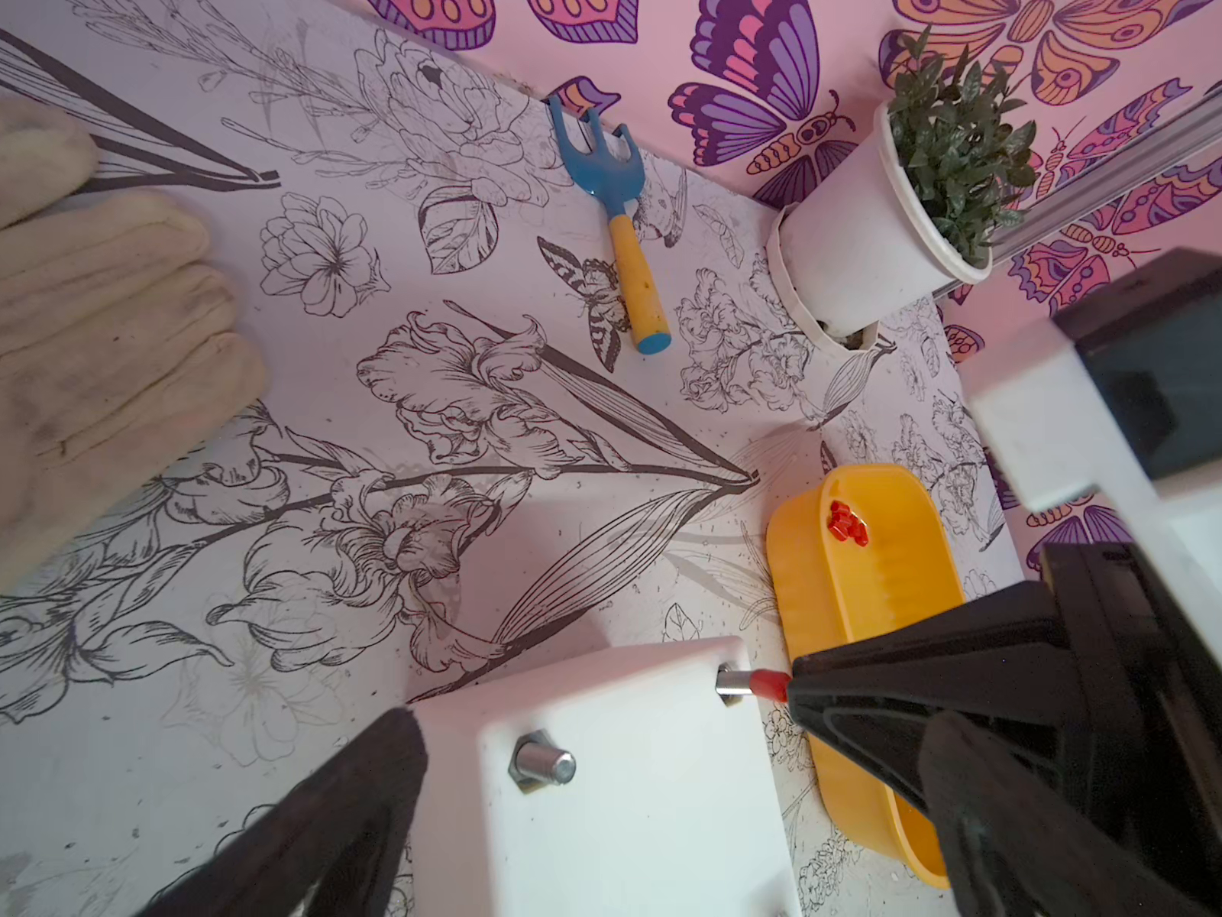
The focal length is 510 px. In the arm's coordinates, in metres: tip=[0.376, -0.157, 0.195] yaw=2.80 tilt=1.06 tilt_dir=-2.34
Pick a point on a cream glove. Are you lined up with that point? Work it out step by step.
Cream glove: pixel (112, 367)
Where the gripper would land if it went straight down: (523, 732)
Error right in the image ≈ -0.138 m
Error up in the image ≈ 0.114 m
Image right, in the arm's axes = (cos(yaw), sin(yaw)) = (cos(2.80), sin(2.80)) = (-0.942, 0.335)
Image up, in the arm's axes = (-sin(yaw), cos(yaw)) = (-0.335, -0.942)
Move = error right × image right + error up × image up = -0.138 × (-0.942, 0.335) + 0.114 × (-0.335, -0.942) = (0.092, -0.154) m
New position = tip + move = (0.376, -0.157) + (0.092, -0.154) = (0.468, -0.311) m
Distance to move = √(0.092² + (-0.154)²) = 0.179 m
Lined up (within 0.02 m)? 0.179 ≥ 0.02, so no
